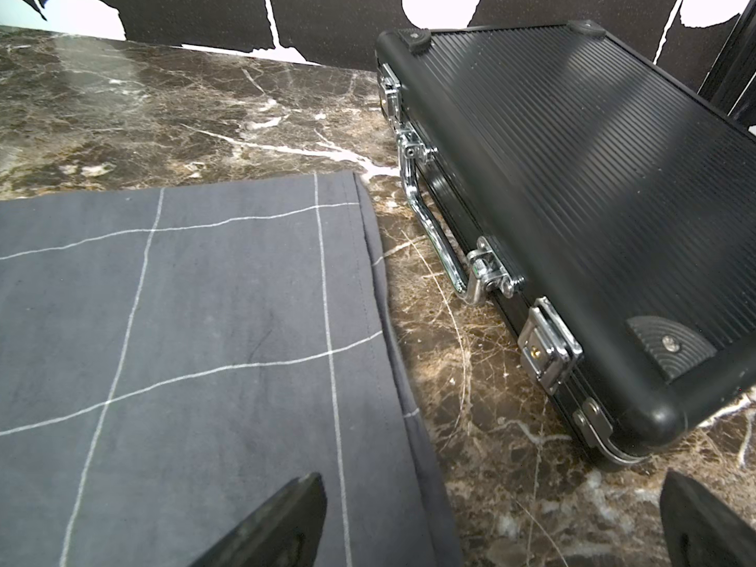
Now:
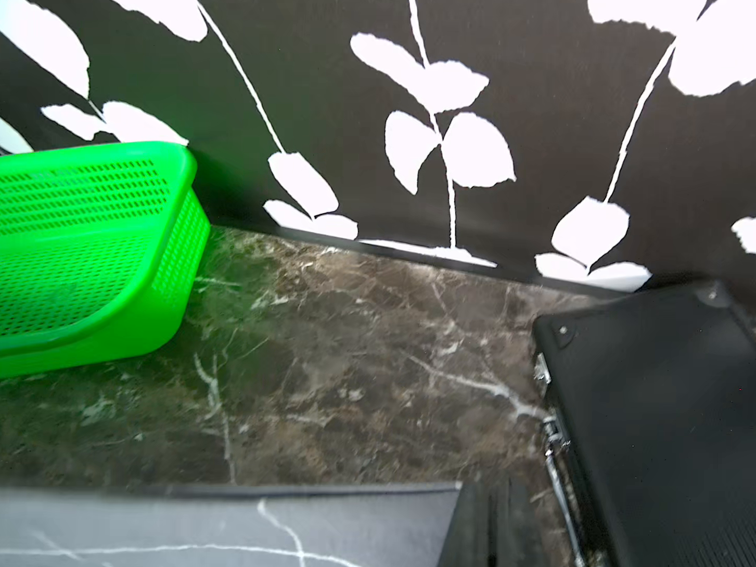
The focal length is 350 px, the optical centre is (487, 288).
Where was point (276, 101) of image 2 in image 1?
out of view
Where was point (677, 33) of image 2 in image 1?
out of view
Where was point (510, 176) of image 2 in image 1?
out of view
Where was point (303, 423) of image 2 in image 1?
out of view
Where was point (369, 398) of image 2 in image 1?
[122, 172]
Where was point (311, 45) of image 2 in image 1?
out of view
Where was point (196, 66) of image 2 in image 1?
out of view
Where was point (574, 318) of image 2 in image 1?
[429, 32]
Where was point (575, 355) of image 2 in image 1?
[433, 61]
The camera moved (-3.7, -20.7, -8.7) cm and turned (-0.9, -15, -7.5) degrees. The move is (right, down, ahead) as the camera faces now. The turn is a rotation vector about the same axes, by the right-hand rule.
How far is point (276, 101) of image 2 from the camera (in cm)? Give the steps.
In image 1: out of view, so can't triangulate
Depth by eye ≈ 34.6 cm
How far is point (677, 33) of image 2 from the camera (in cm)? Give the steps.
In image 1: out of view, so can't triangulate
Depth by eye ≈ 23.9 cm
